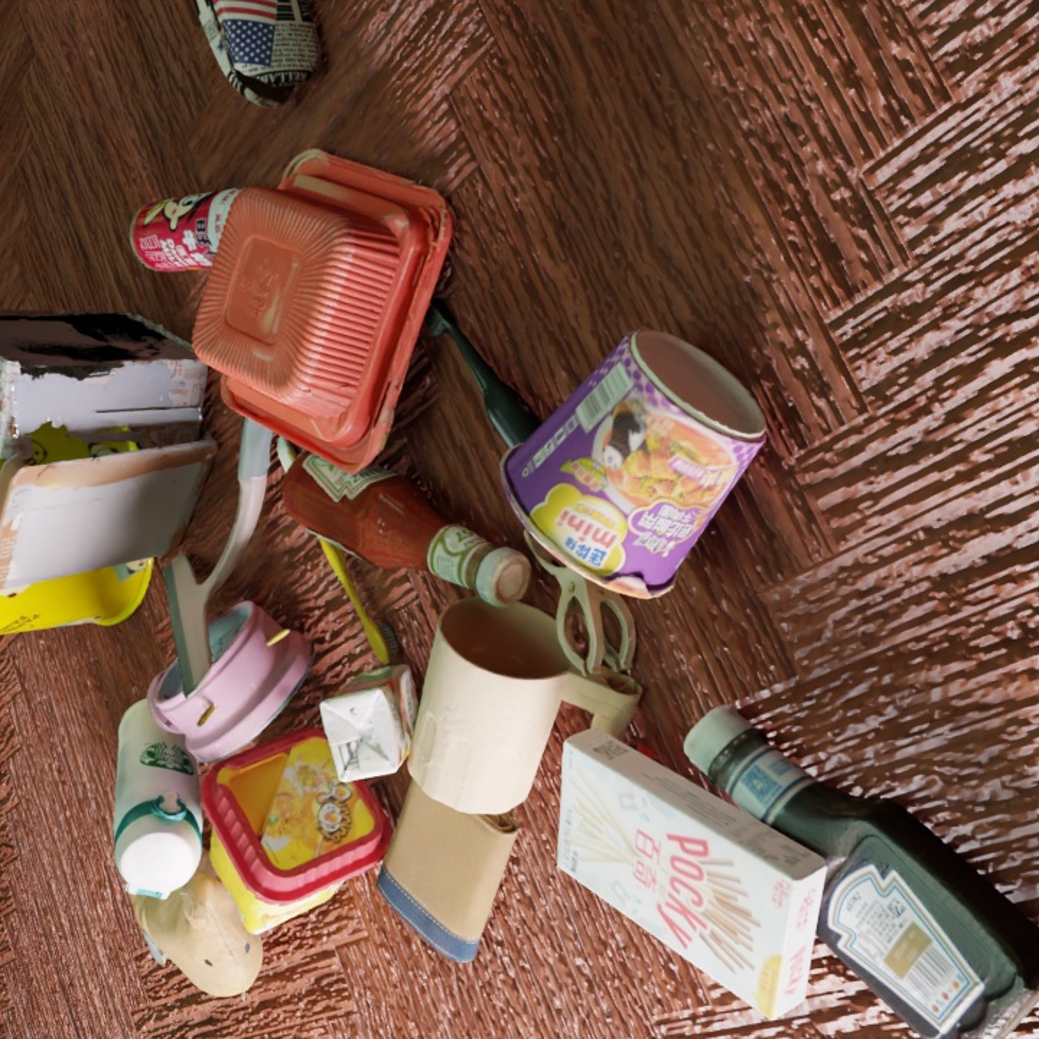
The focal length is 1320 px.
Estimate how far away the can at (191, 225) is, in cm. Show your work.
Endpoints: (138, 260), (239, 189)
Real size ≈ 9.0 cm
Apparent size = √((239 - 138)² + (260 - 189)²) = 123 px
Depth = focal length × real size / apparent size = 1320 × 9.0 / 123 = 96.6 cm
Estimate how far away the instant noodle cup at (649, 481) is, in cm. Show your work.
Endpoints: (700, 349), (561, 563)
Real size ≈ 12.8 cm
Apparent size = √((700 - 561)² + (563 - 349)²) = 255 px
Depth = focal length × real size / apparent size = 1320 × 12.8 / 255 = 66.3 cm
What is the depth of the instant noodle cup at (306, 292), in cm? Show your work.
Endpoints: (362, 163), (275, 434)
Real size ≈ 18.2 cm
Apparent size = √((362 - 275)² + (434 - 163)²) = 285 px
Depth = focal length × real size / apparent size = 1320 × 18.2 / 285 = 84.3 cm
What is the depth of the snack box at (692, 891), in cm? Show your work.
Endpoints: (562, 771), (813, 950)
Real size ≈ 16.1 cm
Apparent size = √((813 - 562)² + (950 - 771)²) = 308 px
Depth = focal length × real size / apparent size = 1320 × 16.1 / 308 = 69.0 cm
